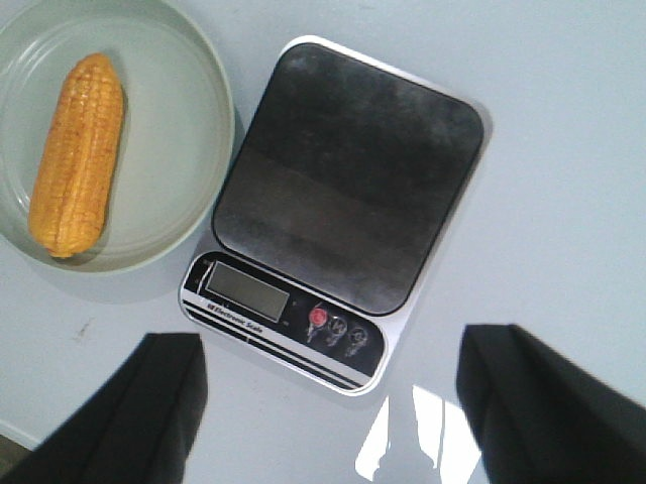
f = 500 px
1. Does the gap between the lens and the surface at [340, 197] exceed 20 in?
No
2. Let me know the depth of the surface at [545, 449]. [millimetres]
Approximately 77 mm
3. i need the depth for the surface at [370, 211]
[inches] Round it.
Approximately 12 in
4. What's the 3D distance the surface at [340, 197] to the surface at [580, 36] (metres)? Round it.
Approximately 0.19 m
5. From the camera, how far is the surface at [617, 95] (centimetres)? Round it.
Approximately 33 cm
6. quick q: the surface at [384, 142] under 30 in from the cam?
Yes
